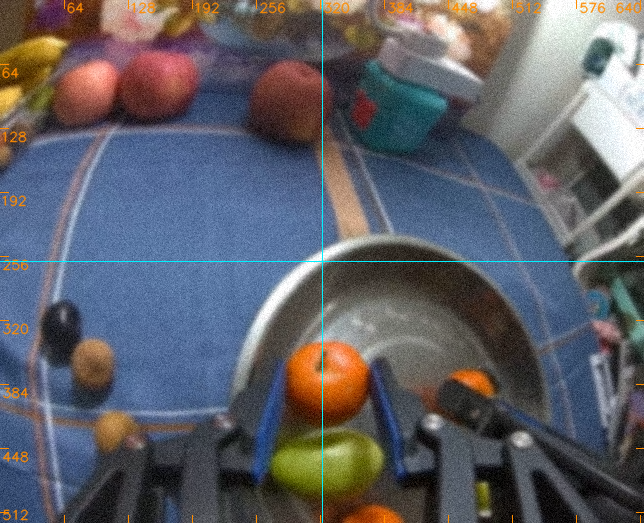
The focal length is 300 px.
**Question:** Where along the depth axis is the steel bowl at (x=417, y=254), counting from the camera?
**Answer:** about 20.2 cm

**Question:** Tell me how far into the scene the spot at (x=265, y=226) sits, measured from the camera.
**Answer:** about 20.1 cm

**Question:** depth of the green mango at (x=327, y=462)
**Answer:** about 10.9 cm

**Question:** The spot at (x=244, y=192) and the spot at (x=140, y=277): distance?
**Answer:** about 9.6 cm

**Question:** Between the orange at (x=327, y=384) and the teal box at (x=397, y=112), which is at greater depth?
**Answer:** the teal box

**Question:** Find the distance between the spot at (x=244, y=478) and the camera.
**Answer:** about 6.1 cm

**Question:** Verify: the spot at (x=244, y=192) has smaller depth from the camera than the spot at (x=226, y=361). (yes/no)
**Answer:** no

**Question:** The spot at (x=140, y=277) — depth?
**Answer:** about 15.5 cm

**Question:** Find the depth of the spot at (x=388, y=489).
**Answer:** about 13.7 cm

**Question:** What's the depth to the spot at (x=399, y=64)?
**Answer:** about 23.0 cm

